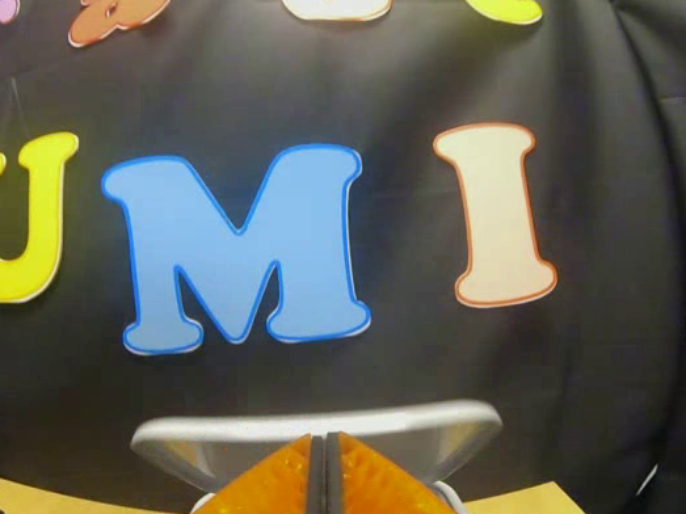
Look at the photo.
**Question:** nearer the camera? the surface at (x=631, y=201) or the surface at (x=66, y=349)
**Answer:** surface at (x=66, y=349)

**Question:** Tell me how far into the scene the surface at (x=437, y=51) sits, measured from the camera. Use inches.
**Answer:** 24

**Question:** please estimate depth for the surface at (x=287, y=354)
Use inches.
**Answer:** 22

**Question:** Please determine how far apart the surface at (x=437, y=51) and the surface at (x=631, y=201) are. Use inches.
**Answer:** 17

**Question:** Checking: how far is the surface at (x=480, y=383) from the surface at (x=66, y=349) (inches)?
**Answer:** 24

